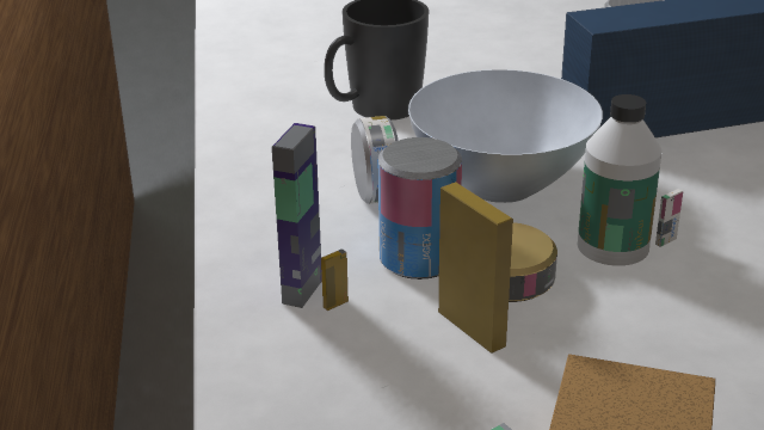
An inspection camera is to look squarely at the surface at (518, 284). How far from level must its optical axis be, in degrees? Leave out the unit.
0
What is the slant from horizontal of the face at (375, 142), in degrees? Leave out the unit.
38
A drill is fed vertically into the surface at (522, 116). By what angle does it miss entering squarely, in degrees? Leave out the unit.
54
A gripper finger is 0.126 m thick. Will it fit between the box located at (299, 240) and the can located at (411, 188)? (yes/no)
No.
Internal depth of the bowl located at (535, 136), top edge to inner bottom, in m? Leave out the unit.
0.083
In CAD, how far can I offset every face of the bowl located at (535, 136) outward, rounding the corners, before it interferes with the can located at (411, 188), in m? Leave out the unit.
0.030
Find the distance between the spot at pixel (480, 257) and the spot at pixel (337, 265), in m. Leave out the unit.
0.136
